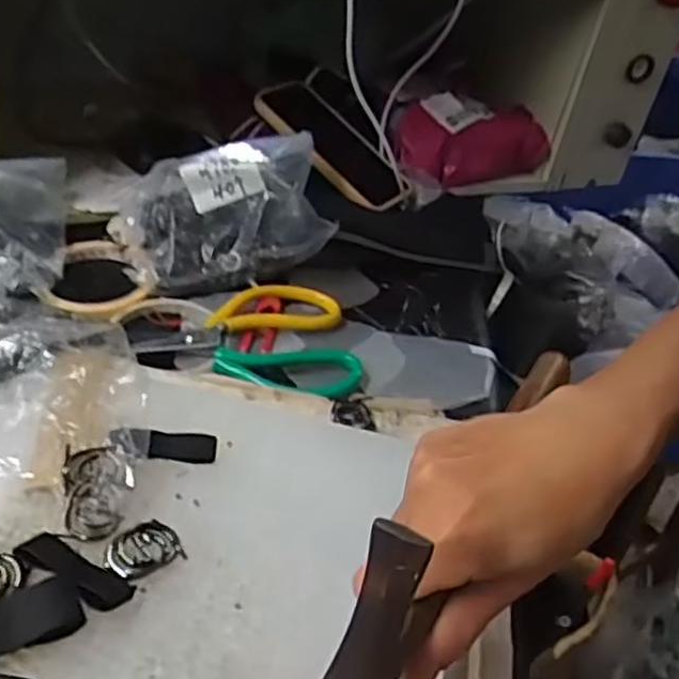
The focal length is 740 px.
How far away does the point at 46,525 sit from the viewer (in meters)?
0.360

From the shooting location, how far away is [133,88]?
2.559 feet

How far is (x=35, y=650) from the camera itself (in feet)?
1.023

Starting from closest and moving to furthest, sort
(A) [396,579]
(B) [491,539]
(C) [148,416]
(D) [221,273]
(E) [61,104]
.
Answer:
(A) [396,579]
(B) [491,539]
(C) [148,416]
(D) [221,273]
(E) [61,104]

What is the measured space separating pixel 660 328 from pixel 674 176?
2.773 ft

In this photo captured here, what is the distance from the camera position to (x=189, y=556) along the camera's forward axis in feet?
1.171

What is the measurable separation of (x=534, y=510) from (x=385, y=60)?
0.668m

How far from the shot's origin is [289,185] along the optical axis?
588mm

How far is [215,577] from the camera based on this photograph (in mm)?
351

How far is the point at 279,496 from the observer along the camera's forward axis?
394mm

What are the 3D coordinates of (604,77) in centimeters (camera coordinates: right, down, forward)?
(26.6, -26.3, 73.7)

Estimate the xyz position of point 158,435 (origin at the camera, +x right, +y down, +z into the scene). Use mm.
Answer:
(-99, 53, 405)

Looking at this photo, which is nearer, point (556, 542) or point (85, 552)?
point (556, 542)

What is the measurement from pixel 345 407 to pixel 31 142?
0.419 meters

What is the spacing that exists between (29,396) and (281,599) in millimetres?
178

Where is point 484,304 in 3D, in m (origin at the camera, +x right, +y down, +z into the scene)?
(0.127, -0.031, 0.646)

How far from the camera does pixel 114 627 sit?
0.327 m

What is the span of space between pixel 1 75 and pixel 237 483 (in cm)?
58.1

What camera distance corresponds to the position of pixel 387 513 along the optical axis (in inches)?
15.28

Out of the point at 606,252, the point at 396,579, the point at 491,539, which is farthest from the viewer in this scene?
the point at 606,252

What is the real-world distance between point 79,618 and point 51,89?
2.055 feet

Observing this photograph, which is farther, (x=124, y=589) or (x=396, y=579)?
(x=124, y=589)

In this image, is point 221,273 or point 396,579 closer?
point 396,579
